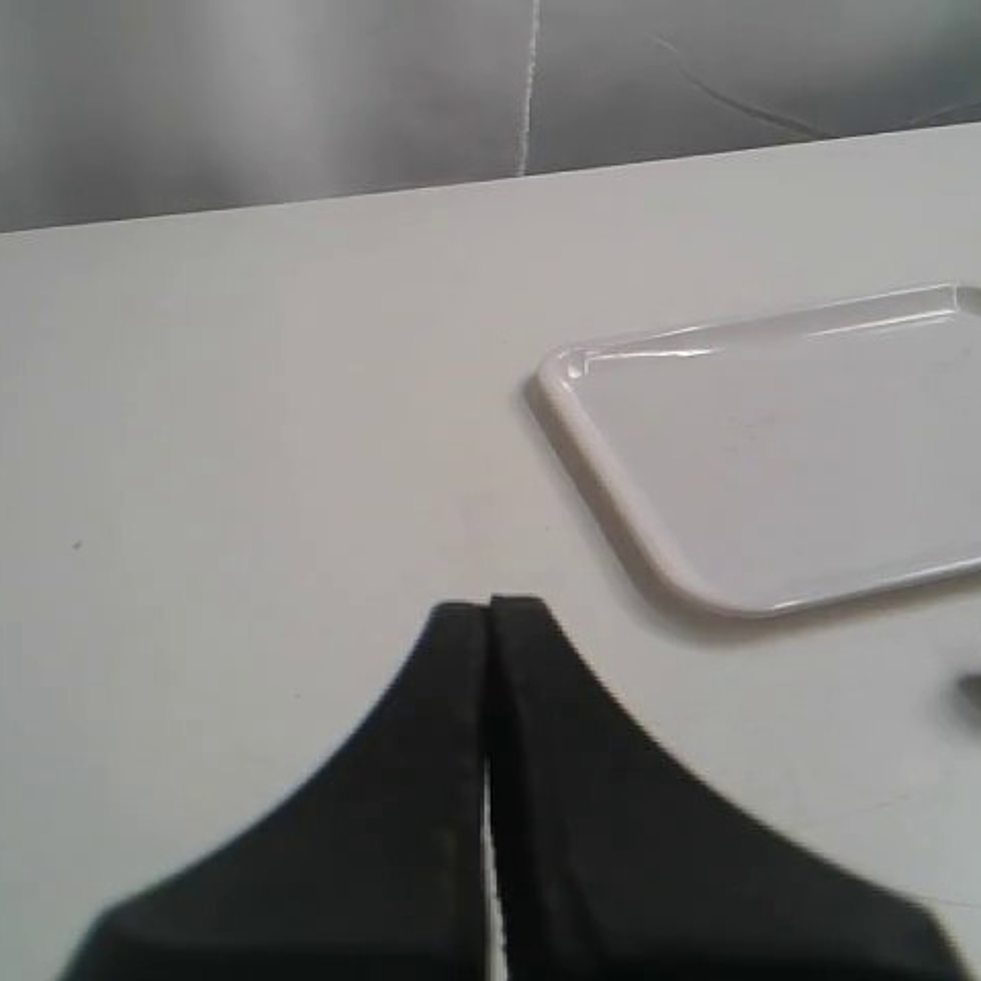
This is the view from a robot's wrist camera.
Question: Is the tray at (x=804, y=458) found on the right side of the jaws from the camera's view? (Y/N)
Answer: Y.

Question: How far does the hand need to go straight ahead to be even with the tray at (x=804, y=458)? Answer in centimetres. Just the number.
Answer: 28.9

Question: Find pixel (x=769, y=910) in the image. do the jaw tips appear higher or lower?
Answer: Higher.

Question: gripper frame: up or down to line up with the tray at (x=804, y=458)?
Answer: down

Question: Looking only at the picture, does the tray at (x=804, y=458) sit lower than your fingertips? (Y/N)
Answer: N.

